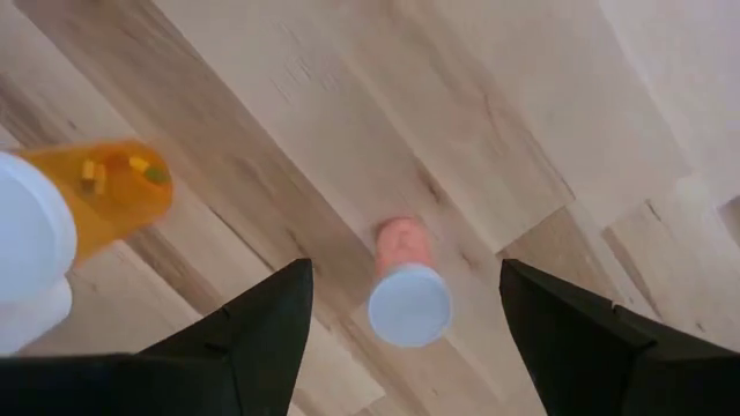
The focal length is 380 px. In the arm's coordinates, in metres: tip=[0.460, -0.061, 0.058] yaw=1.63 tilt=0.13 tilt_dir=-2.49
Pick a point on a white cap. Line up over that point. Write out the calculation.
White cap: pixel (408, 305)
Going straight down, the gripper lands at: (411, 268)
Gap right in the picture ~ -0.001 m
Gap up in the picture ~ -0.011 m
Picture right, in the arm's axes = (cos(yaw), sin(yaw)) = (cos(1.63), sin(1.63)) = (-0.059, 0.998)
Picture up, in the arm's axes = (-sin(yaw), cos(yaw)) = (-0.998, -0.059)
Move = gap right * picture right + gap up * picture up = -0.001 * (-0.059, 0.998) + (-0.011) * (-0.998, -0.059) = (0.011, 0.000) m
New position = tip + move = (0.460, -0.061) + (0.011, 0.000) = (0.471, -0.061) m
Distance to move = sqrt(0.011**2 + 0.000**2) = 0.011 m
Lined up before the move (within 0.02 m)? 0.011 < 0.02, so yes
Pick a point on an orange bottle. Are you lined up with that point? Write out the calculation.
Orange bottle: pixel (110, 190)
Going straight down, the gripper lands at: (411, 268)
Gap right in the picture ~ -0.111 m
Gap up in the picture ~ 0.018 m
Picture right, in the arm's axes = (cos(yaw), sin(yaw)) = (cos(1.63), sin(1.63)) = (-0.059, 0.998)
Picture up, in the arm's axes = (-sin(yaw), cos(yaw)) = (-0.998, -0.059)
Move = gap right * picture right + gap up * picture up = -0.111 * (-0.059, 0.998) + 0.018 * (-0.998, -0.059) = (-0.011, -0.112) m
New position = tip + move = (0.460, -0.061) + (-0.011, -0.112) = (0.449, -0.173) m
Distance to move = sqrt((-0.011)**2 + (-0.112)**2) = 0.113 m
Lined up (within 0.02 m)? 0.113 >= 0.02, so no
